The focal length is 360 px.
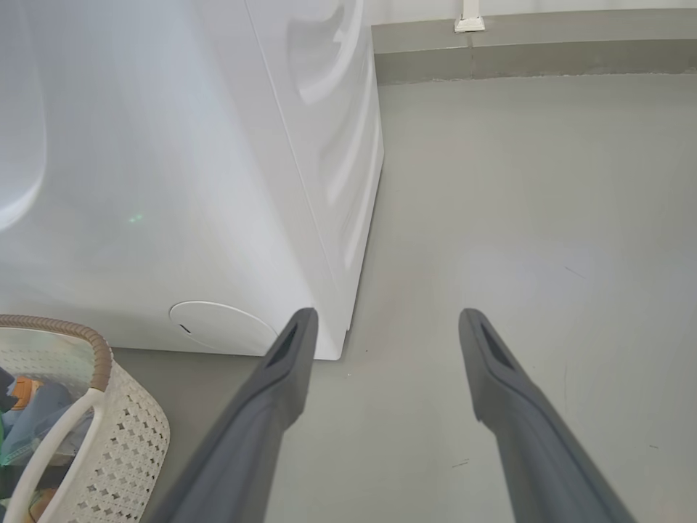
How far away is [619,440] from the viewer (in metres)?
0.286

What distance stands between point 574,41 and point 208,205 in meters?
0.856

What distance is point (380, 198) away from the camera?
56.2 cm

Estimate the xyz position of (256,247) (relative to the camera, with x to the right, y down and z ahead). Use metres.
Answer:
(-0.061, -0.009, 0.243)

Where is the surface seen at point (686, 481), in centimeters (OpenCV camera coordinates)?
(27.0, 17.8, 25.5)

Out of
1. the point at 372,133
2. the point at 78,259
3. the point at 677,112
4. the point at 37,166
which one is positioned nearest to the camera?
the point at 37,166

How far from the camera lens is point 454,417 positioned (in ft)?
1.073

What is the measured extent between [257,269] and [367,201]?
0.251m

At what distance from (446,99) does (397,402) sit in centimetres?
65.8

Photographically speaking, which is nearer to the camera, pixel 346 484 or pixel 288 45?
pixel 288 45

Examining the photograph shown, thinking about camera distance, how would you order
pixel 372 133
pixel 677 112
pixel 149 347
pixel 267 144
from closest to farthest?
pixel 267 144 < pixel 149 347 < pixel 372 133 < pixel 677 112

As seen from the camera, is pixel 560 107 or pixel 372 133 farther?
pixel 560 107

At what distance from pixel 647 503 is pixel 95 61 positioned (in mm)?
454

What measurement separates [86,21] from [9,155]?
14.9 cm

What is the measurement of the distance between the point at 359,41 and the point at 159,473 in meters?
0.498

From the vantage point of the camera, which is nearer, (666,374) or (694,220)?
(666,374)

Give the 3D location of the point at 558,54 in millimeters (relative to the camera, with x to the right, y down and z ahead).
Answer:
(444, -439, 715)

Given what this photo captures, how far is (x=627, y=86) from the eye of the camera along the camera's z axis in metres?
0.681

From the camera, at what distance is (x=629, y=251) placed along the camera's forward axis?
1.354ft

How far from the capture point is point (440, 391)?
13.62 inches

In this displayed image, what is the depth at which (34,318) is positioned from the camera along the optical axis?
0.340 metres

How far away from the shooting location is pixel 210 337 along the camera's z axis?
37.0 cm

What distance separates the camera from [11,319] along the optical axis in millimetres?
345
